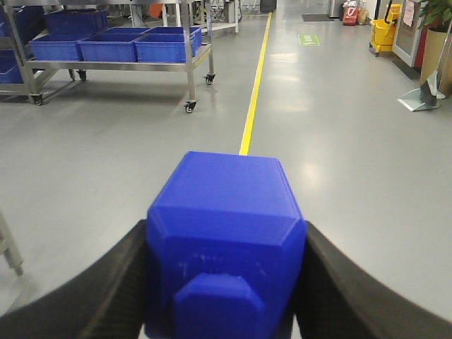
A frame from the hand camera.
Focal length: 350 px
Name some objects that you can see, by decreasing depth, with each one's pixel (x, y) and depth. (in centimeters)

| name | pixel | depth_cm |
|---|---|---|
| metal cart | [35, 75] | 322.5 |
| blue plastic bin | [162, 30] | 313.0 |
| blue plastic bin | [87, 22] | 304.7 |
| blue plastic bin | [10, 73] | 300.0 |
| blue plastic bin | [3, 32] | 288.5 |
| brown plant pot | [434, 42] | 282.3 |
| gray dustpan | [425, 97] | 278.0 |
| blue plastic bin | [101, 47] | 277.1 |
| blue plastic bin | [162, 48] | 269.2 |

